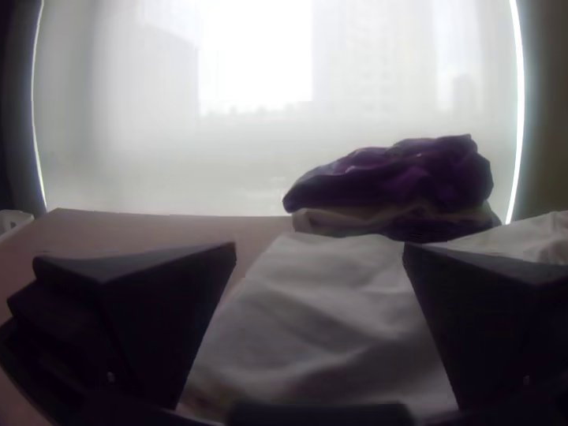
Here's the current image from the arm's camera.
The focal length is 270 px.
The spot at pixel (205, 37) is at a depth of 59.1 cm.
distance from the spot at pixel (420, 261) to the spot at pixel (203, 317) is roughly 7.8 cm
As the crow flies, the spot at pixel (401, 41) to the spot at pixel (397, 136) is 24.9 cm.
